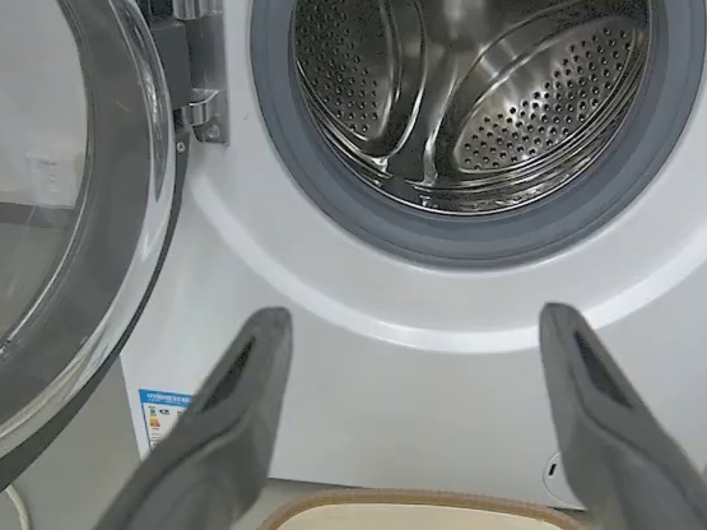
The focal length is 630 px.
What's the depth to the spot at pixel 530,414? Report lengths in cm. Approximately 60.2 centimeters.
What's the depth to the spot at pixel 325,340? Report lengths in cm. Approximately 59.0 centimeters.
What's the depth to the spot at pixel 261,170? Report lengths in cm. Approximately 53.7 centimeters.
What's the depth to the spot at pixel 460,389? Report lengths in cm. Approximately 59.7 centimeters.
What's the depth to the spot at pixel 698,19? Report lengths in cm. Approximately 42.4 centimeters.
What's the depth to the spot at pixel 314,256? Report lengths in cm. Approximately 56.8 centimeters.
